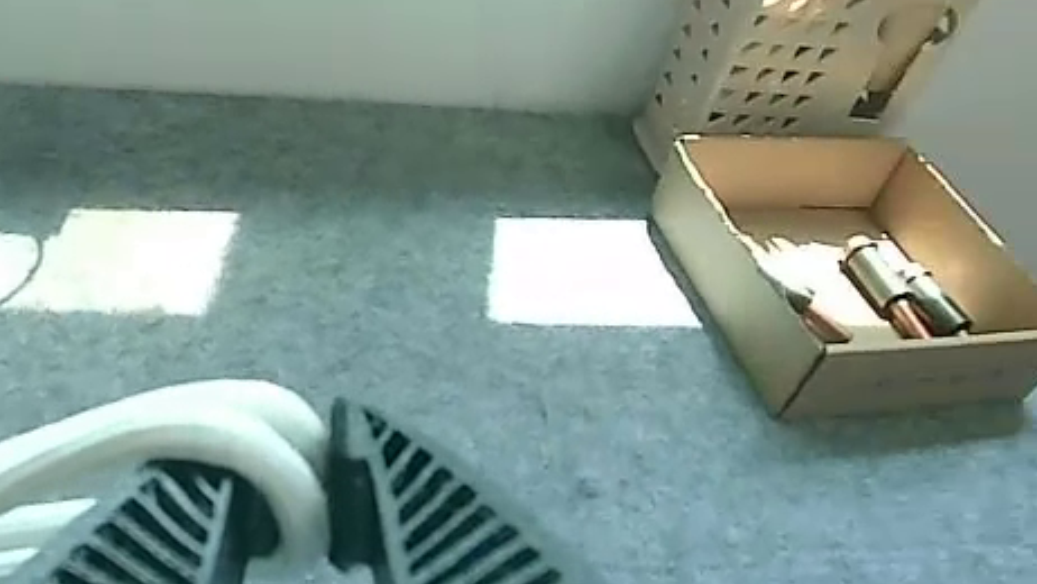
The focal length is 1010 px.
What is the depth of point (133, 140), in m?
0.538
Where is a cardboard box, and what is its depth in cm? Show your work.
Pixel: (863, 270)
Edges: (722, 138), (954, 403)
Span in pixels = √((954 − 722)² + (403 − 138)²) = 352 px
Physical span ≈ 17.5 cm
Depth = focal length × physical span ÷ span in pixels = 1010 × 17.5 ÷ 352 = 50.2 cm
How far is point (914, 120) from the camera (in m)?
0.671
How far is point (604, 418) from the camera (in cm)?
44.5
